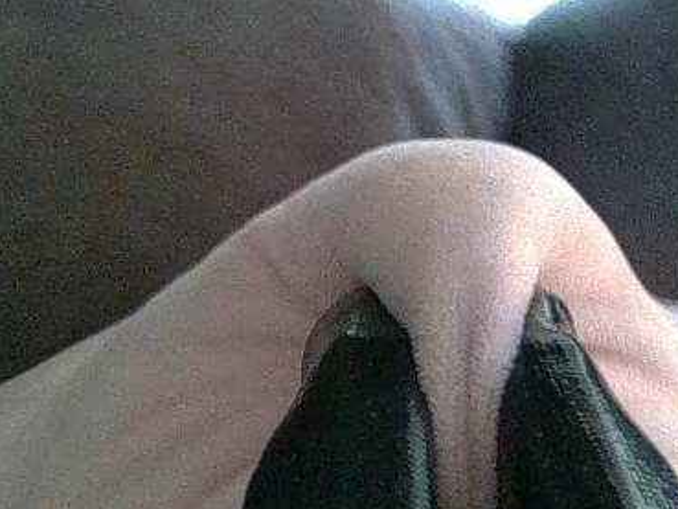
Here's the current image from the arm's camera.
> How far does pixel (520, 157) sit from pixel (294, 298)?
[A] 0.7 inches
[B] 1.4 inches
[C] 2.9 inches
[B]
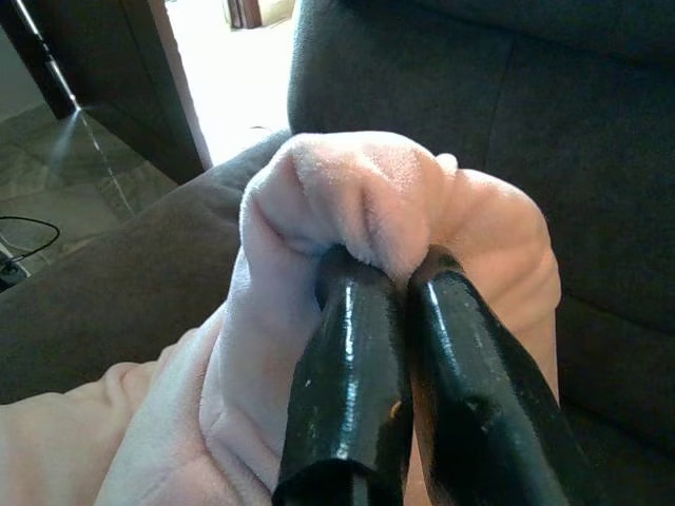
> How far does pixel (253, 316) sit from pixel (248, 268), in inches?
0.5 inches
